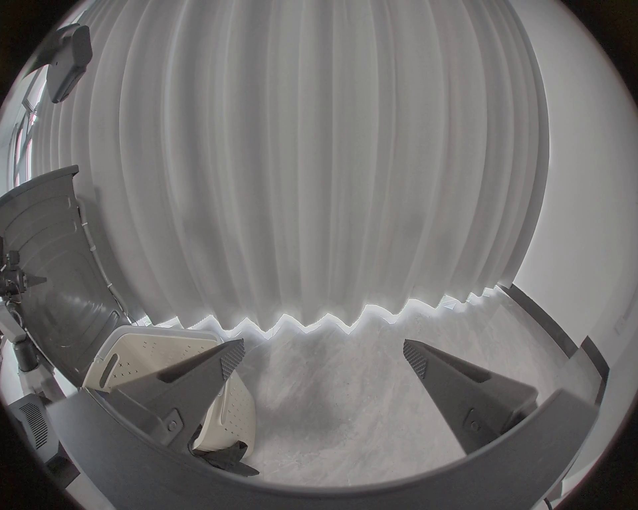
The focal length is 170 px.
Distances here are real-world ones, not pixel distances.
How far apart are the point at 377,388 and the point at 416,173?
76.9 centimetres

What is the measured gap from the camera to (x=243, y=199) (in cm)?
46.6

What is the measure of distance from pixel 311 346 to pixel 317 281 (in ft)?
0.965

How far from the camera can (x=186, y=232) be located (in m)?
0.479

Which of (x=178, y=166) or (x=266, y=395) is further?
(x=266, y=395)

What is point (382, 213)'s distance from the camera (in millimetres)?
528

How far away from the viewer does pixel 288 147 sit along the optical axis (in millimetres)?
445

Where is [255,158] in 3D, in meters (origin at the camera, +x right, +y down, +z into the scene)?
(-0.181, -0.272, 0.437)

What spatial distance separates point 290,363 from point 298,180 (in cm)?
65.7

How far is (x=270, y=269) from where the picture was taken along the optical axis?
2.005ft

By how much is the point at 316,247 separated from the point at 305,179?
8.85 inches

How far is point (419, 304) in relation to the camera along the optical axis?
875 mm

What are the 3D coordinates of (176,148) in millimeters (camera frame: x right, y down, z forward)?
(-410, -305, 361)

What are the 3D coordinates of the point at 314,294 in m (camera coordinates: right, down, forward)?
(-0.018, 0.159, 0.676)

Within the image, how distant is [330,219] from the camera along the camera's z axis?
0.556m

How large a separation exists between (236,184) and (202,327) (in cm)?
72.5

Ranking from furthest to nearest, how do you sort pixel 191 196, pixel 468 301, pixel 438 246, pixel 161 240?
pixel 468 301
pixel 438 246
pixel 161 240
pixel 191 196

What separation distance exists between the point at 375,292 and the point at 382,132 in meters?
0.640

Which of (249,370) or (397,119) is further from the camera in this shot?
(249,370)

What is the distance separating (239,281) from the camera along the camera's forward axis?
2.051 ft

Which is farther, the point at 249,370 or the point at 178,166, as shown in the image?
the point at 249,370

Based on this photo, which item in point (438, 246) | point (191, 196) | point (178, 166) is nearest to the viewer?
point (178, 166)

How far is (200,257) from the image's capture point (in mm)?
530
